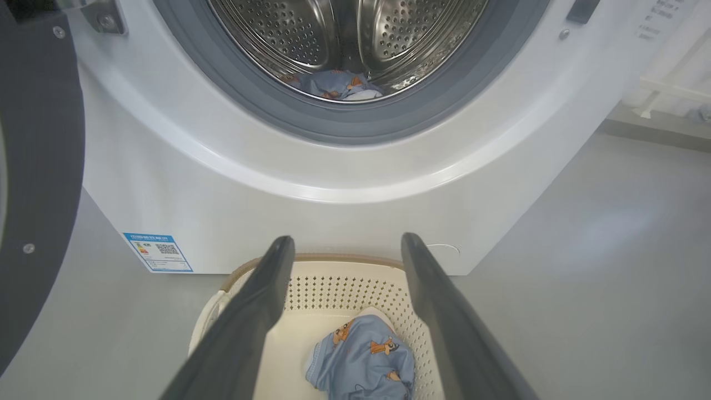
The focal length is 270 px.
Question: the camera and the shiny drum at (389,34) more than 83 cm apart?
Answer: no

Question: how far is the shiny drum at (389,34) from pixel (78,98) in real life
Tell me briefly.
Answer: The distance of pixel (78,98) from the shiny drum at (389,34) is about 50.9 cm.

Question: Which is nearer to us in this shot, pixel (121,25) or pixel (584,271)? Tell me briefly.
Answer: Between pixel (121,25) and pixel (584,271), the one that comes first in depth is pixel (121,25).

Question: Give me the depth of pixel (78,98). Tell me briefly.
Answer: Along the camera's viewing axis, pixel (78,98) is 18.9 cm out.

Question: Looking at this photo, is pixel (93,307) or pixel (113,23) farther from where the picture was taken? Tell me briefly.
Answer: Comparing pixel (113,23) and pixel (93,307), the more distant object is pixel (93,307).

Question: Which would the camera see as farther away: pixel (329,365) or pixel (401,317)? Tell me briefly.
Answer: Of pixel (329,365) and pixel (401,317), the one sitting further away is pixel (401,317).

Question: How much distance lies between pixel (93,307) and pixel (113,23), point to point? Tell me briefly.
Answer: The 3D distance between pixel (93,307) and pixel (113,23) comes to 42.7 cm.

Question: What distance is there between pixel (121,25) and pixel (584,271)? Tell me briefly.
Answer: The estimated distance from pixel (584,271) to pixel (121,25) is 86.6 cm.

